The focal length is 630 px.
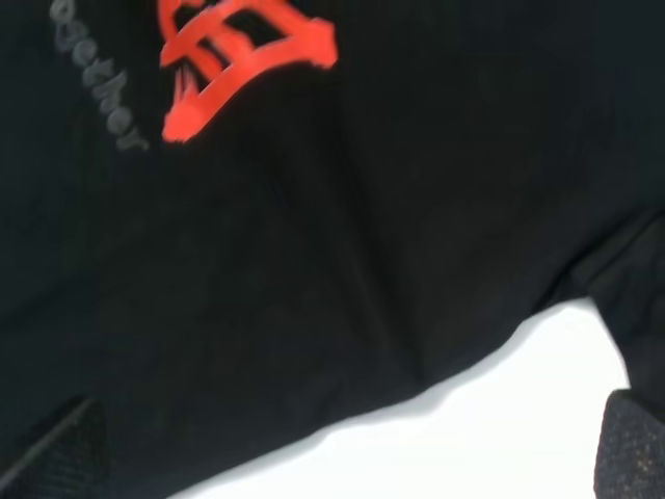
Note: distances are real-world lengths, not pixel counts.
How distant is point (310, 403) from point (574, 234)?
0.104 meters

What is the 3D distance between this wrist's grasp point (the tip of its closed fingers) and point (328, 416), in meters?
0.105

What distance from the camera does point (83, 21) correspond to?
218mm

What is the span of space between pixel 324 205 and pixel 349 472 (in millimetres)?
95

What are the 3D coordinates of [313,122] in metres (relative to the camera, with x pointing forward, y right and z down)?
(0.207, -0.007, -0.042)

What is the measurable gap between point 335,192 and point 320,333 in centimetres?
4.9

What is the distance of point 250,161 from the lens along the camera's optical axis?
21.4 centimetres

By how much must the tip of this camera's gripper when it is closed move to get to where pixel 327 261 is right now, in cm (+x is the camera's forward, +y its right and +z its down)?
(9.4, -0.5, -2.7)

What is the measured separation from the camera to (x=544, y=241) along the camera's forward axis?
19.7 cm

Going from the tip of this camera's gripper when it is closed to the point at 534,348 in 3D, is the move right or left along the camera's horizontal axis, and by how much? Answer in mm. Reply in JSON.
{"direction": "right", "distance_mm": 62}

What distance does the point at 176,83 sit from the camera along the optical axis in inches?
8.47

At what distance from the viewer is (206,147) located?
8.53 inches

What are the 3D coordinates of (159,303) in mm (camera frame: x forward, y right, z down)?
(230, -63, 19)

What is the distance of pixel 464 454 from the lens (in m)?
0.215

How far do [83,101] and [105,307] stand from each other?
7.4cm

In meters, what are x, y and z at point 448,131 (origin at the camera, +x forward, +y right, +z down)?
(0.199, 0.036, -0.038)

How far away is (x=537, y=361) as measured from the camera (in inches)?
8.07

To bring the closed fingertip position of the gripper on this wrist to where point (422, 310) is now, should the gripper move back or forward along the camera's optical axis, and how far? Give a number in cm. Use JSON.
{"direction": "forward", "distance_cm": 8.8}

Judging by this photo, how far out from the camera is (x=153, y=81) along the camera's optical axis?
0.217m

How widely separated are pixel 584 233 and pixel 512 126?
0.129 feet

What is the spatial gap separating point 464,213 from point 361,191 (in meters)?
0.034

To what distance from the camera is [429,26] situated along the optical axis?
0.640 feet
